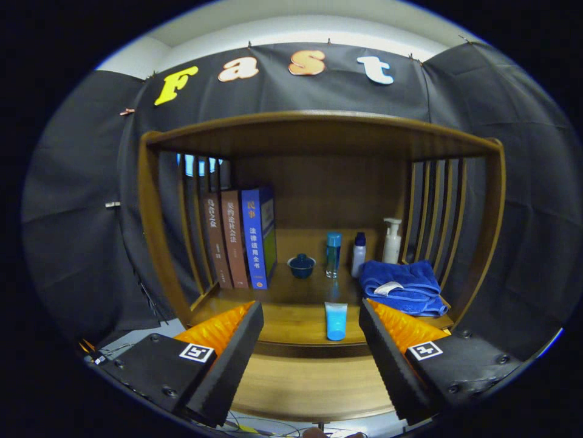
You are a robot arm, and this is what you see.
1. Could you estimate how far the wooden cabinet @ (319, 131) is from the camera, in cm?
26.1 cm
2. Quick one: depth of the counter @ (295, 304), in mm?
408 mm
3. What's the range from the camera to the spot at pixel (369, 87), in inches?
30.7 in
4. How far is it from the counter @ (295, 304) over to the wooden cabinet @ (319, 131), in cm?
39.4 cm
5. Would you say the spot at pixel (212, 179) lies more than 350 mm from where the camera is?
Yes
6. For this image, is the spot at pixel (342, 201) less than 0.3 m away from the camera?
No
